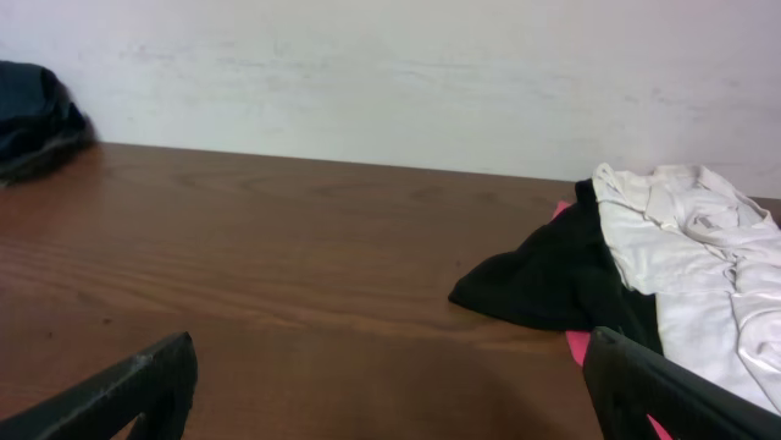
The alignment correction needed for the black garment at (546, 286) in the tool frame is 14cm to the right and 13cm down.
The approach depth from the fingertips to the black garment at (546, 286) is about 23cm.
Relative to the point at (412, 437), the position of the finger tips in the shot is higher.
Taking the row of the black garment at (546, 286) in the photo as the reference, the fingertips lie below it.
